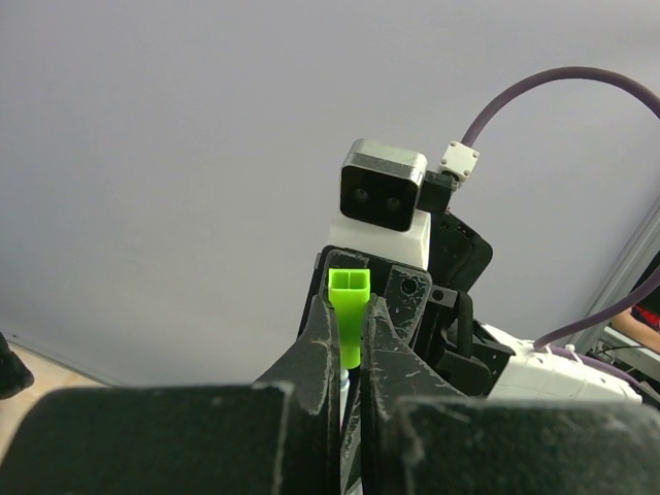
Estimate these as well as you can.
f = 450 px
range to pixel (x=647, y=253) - 0.68m.
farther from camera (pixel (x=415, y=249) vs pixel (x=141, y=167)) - Pixel (x=141, y=167).
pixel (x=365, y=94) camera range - 0.65m.
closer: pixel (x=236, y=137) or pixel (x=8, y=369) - Pixel (x=8, y=369).
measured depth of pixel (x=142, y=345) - 0.74m.
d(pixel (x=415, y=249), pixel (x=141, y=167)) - 0.56m.
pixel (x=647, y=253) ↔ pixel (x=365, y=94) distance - 0.51m.
